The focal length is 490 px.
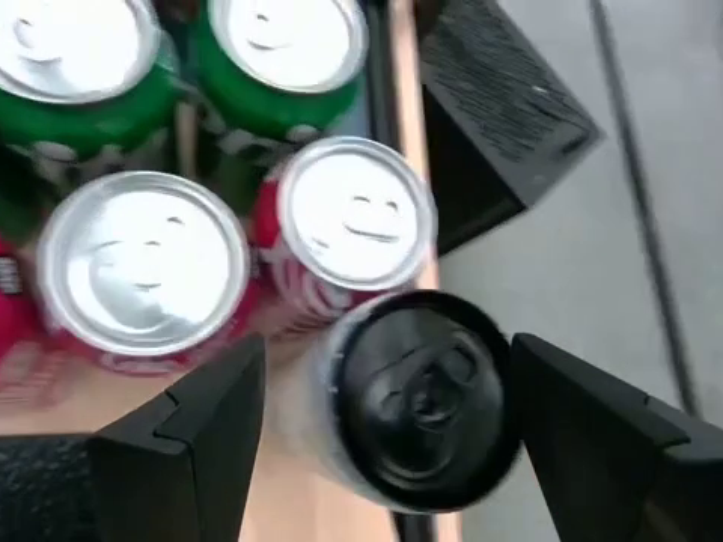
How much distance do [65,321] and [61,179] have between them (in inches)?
2.67

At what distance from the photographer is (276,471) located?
0.25 m

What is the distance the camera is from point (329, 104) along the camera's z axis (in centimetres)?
17.4

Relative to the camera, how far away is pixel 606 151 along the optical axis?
1.60 meters

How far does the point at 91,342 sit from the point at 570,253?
1473mm

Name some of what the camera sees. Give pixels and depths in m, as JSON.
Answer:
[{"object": "black-lidded can", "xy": [420, 395], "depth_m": 0.112}]

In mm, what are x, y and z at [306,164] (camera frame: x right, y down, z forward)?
(-18, -34, 155)

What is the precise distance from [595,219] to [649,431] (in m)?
1.60

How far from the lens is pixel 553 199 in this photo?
1468mm

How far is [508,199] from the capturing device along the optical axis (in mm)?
754

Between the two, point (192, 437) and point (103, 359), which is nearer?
point (192, 437)

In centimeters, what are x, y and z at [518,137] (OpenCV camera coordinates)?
(24.5, -20.8, 77.2)

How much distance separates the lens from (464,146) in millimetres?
751

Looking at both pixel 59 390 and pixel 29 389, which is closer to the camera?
pixel 29 389

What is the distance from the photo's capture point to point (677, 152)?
1.71 metres

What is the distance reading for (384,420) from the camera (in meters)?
0.11

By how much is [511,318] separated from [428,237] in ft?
3.96

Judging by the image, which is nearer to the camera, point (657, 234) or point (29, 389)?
point (29, 389)
